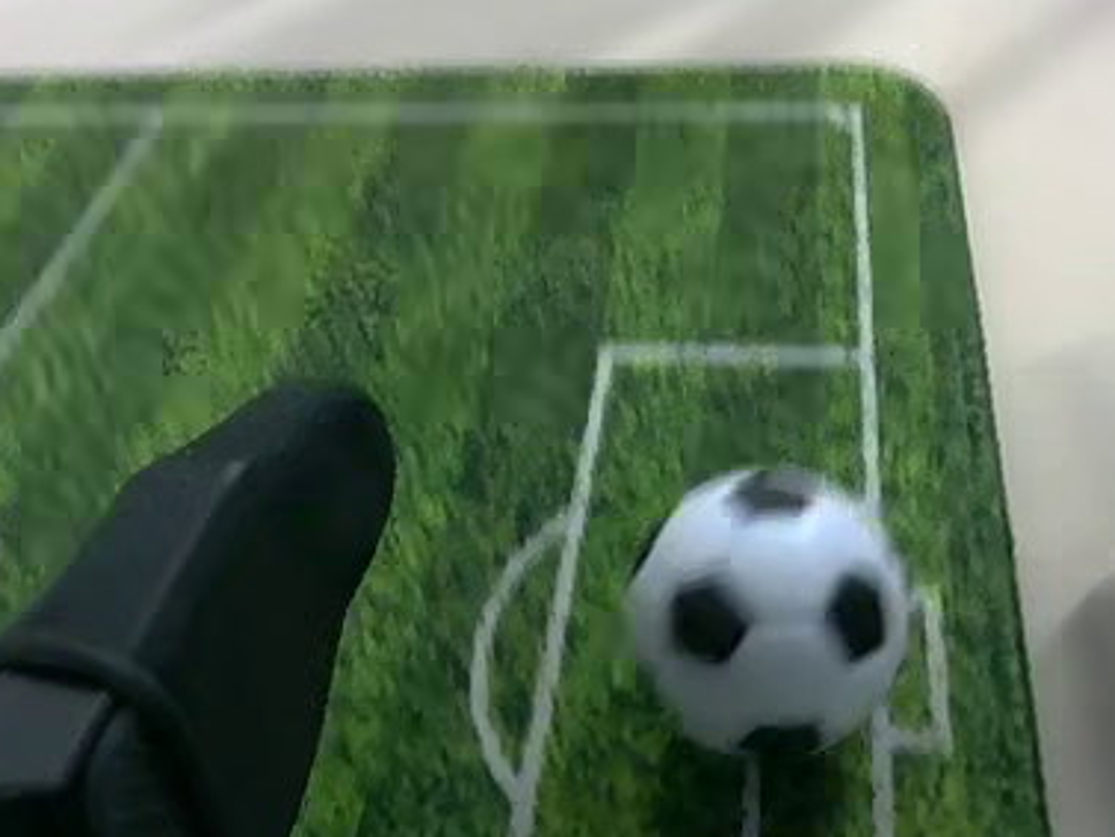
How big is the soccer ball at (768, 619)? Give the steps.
True size: about 2.2 cm
Endpoints: (768, 471), (768, 752)
Size in the image = 752 - 471 = 281 px
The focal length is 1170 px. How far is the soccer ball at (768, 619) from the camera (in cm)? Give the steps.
Depth = focal length * true size / size in the image = 1170 * 2.2 / 281 = 9.2 cm
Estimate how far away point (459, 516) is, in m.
0.12
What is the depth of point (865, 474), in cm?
11.6
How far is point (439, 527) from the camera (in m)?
0.12
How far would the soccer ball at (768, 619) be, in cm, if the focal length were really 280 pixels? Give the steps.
Depth = focal length * true size / size in the image = 280 * 2.2 / 281 = 2.2 cm
